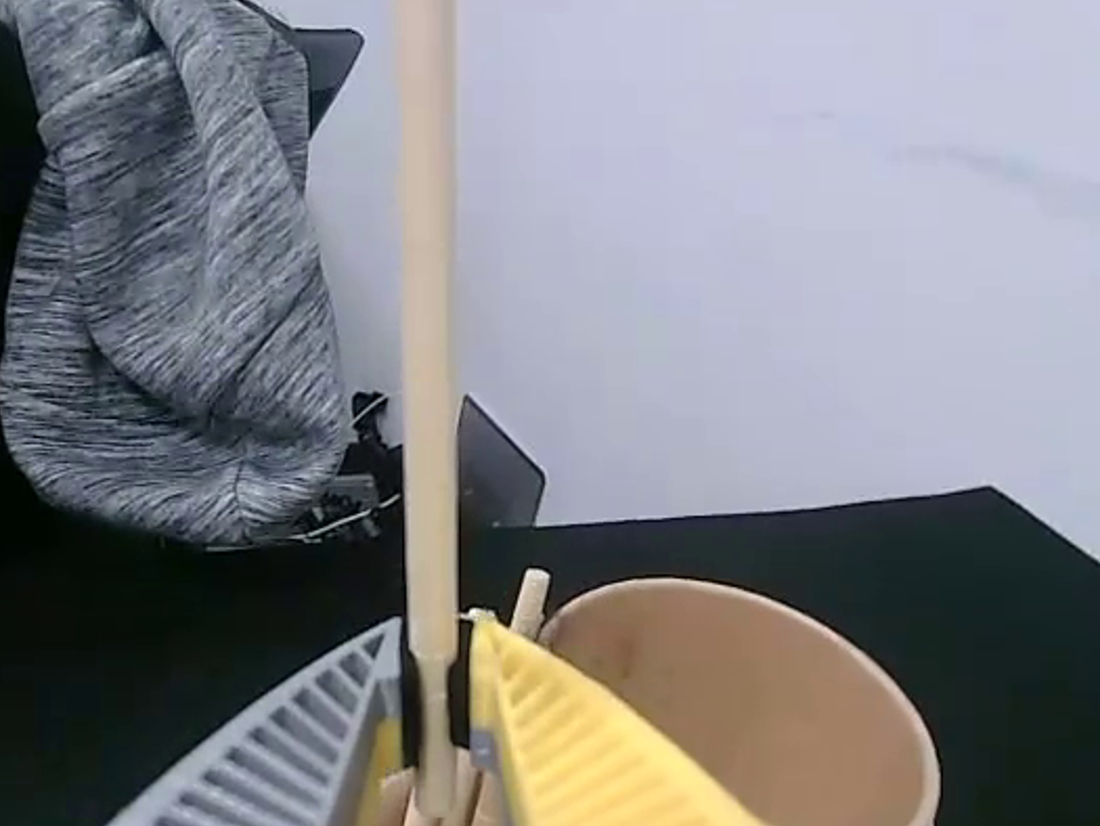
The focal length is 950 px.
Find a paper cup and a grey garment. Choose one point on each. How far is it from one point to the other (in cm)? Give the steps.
Paper cup: pixel (780, 707), depth ≈ 21.7 cm
Grey garment: pixel (170, 393), depth ≈ 44.7 cm
Difference in the image plane ≈ 23.1 cm
Depth difference = 44.7 - 21.7 = 23.0 cm
Distance = sqrt(difference in the image plane^2 + depth difference^2) = sqrt(23.1^2 + 23.0^2) = 32.6 cm
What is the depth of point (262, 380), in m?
0.437
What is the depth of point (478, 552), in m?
0.503
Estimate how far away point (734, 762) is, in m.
0.227
